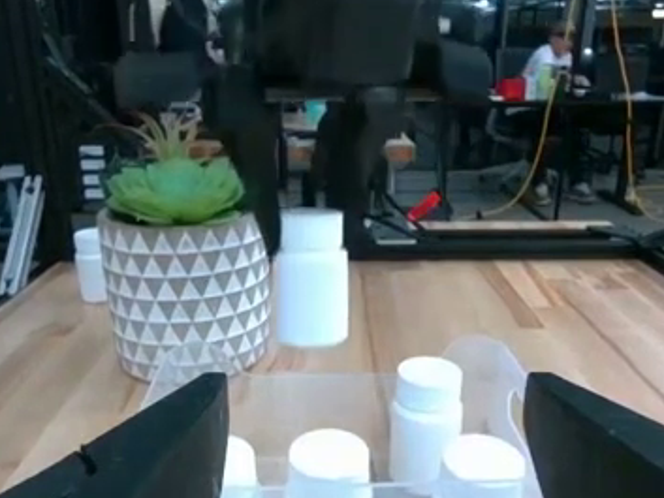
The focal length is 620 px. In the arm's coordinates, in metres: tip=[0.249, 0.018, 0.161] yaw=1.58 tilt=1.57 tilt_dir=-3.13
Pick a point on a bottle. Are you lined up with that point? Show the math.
Bottle: at (330, 495)
Going straight down, the gripper lands: below the image
Gap right in the image: about -0.017 m
Gap up in the image: about 0.110 m
Image right, in the arm's axes = (cos(yaw), sin(yaw)) = (cos(1.58), sin(1.58)) = (-0.009, 1.000)
Image up, in the arm's axes = (-sin(yaw), cos(yaw)) = (-1.000, -0.009)
Move = gap right * image right + gap up * image up = -0.017 * (-0.009, 1.000) + 0.110 * (-1.000, -0.009) = (-0.110, -0.018) m
New position = tip + move = (0.249, 0.018) + (-0.110, -0.018) = (0.139, 0.000) m
Distance to move = sqrt((-0.110)^2 + (-0.018)^2) = 0.111 m
Lined up (within 0.02 m)? 0.111 >= 0.02, so no
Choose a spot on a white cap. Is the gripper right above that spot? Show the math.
White cap: at (426, 376)
Going straight down, the gripper lands: below the image
Gap right in the image: about 0.034 m
Gap up in the image: about 0.202 m
Image right, in the arm's axes = (cos(yaw), sin(yaw)) = (cos(1.58), sin(1.58)) = (-0.009, 1.000)
Image up, in the arm's axes = (-sin(yaw), cos(yaw)) = (-1.000, -0.009)
Move = gap right * image right + gap up * image up = 0.034 * (-0.009, 1.000) + 0.202 * (-1.000, -0.009) = (-0.202, 0.032) m
New position = tip + move = (0.249, 0.018) + (-0.202, 0.032) = (0.047, 0.050) m
Distance to move = sqrt((-0.202)^2 + 0.032^2) = 0.205 m
Lined up (within 0.02 m)? 0.205 >= 0.02, so no
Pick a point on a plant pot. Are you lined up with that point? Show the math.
Plant pot: at (189, 273)
Going straight down, the gripper lands: below the image
Gap right in the image: about -0.118 m
Gap up in the image: about 0.322 m
Image right, in the arm's axes = (cos(yaw), sin(yaw)) = (cos(1.58), sin(1.58)) = (-0.009, 1.000)
Image up, in the arm's axes = (-sin(yaw), cos(yaw)) = (-1.000, -0.009)
Move = gap right * image right + gap up * image up = -0.118 * (-0.009, 1.000) + 0.322 * (-1.000, -0.009) = (-0.321, -0.121) m
New position = tip + move = (0.249, 0.018) + (-0.321, -0.121) = (-0.072, -0.103) m
Distance to move = sqrt((-0.321)^2 + (-0.121)^2) = 0.343 m
Lined up (within 0.02 m)? 0.343 >= 0.02, so no
